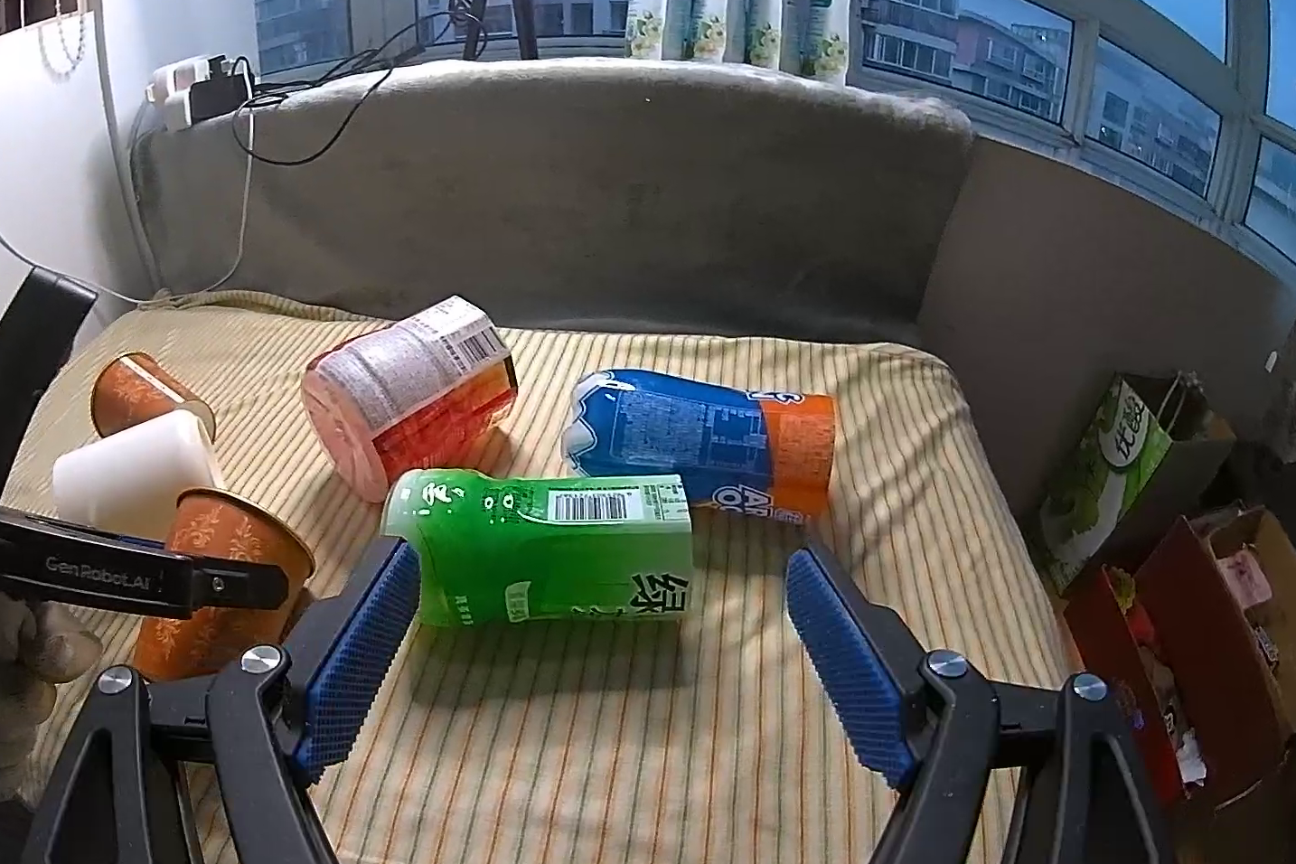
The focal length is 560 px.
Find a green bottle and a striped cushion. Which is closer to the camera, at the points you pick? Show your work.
Green bottle: pixel (507, 549), depth ≈ 19.0 cm
Striped cushion: pixel (562, 810), depth ≈ 15.5 cm
Compare the depths: 15.5 < 19.0
Answer: striped cushion
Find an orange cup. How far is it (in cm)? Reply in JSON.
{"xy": [216, 524], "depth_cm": 17.4}
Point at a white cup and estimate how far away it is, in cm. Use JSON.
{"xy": [176, 463], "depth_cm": 21.5}
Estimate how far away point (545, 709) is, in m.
0.19
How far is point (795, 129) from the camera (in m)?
0.35
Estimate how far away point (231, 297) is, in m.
0.47
